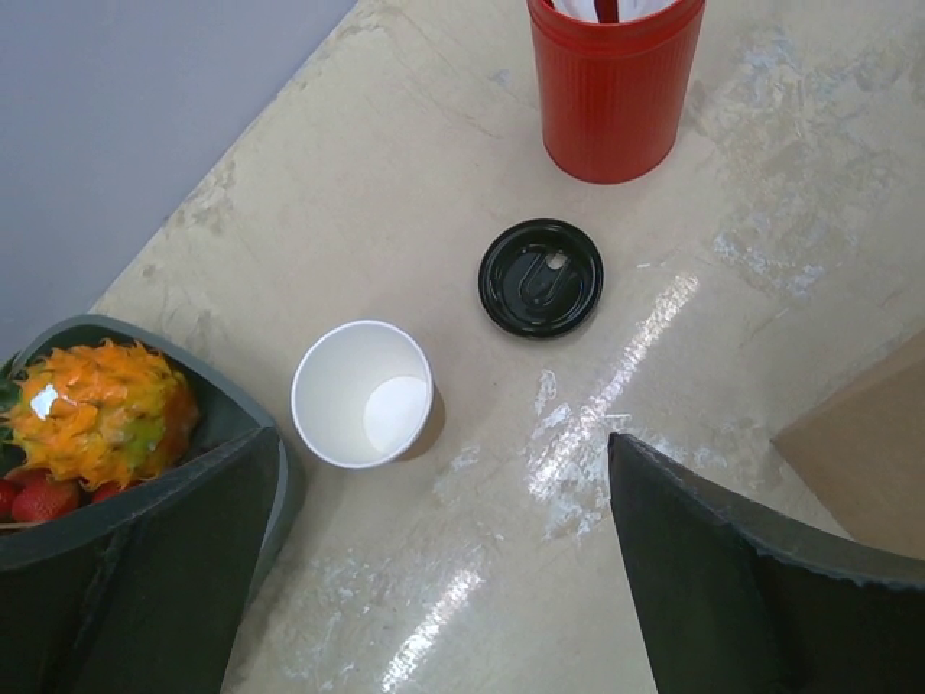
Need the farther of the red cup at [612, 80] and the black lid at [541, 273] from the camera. The black lid
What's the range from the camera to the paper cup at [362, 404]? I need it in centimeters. 41.2 cm
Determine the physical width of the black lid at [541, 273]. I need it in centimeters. 8.9 cm
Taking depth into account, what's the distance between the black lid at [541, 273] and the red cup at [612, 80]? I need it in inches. 5.5 in
